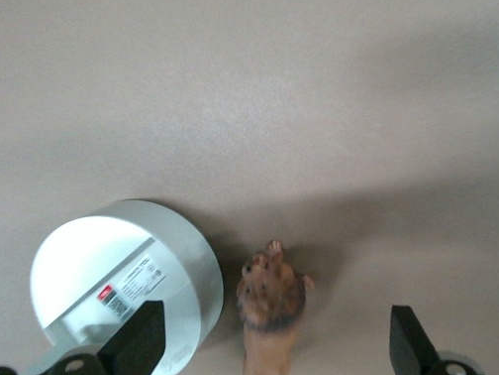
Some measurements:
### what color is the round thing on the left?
it's white.

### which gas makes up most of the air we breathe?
nitrogen

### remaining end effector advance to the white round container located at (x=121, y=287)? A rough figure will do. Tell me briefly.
Estimated 0.08 m.

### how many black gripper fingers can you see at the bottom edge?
two

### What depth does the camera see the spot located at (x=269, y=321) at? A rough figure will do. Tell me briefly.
That's 0.18 m.

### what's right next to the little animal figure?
a round container with a label on it is next to it.

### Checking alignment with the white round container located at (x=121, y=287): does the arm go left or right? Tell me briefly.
It's left for the white round container located at (x=121, y=287).

